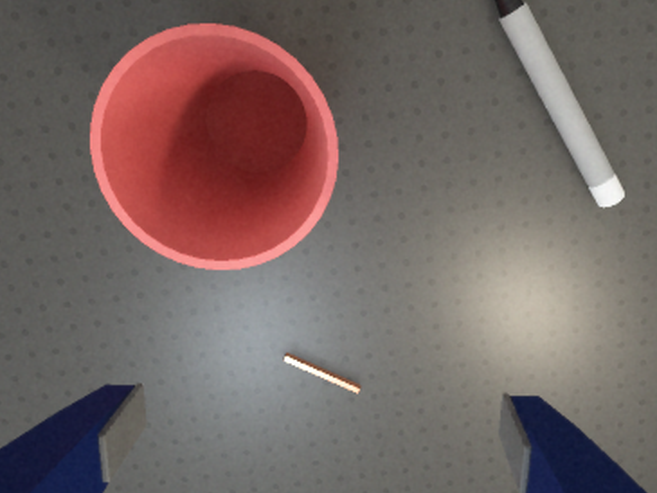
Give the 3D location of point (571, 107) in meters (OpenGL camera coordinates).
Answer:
(0.109, 0.062, -0.275)

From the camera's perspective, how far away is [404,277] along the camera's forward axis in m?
0.31

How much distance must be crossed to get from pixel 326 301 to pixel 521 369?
0.361 feet

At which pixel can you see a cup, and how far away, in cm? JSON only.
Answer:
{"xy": [215, 146], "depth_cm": 29.1}

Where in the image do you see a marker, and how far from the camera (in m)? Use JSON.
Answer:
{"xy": [553, 89], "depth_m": 0.273}

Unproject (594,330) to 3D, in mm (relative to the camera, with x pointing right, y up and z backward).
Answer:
(139, -44, -319)

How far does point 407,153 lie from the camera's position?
295 millimetres

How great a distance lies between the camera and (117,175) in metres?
0.20

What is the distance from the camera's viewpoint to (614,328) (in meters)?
0.32

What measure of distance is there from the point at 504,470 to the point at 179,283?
0.20m

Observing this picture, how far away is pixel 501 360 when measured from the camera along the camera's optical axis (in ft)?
1.06

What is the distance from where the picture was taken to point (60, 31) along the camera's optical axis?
282mm

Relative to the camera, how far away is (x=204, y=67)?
23.8 centimetres

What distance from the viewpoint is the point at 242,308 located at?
31.8 centimetres
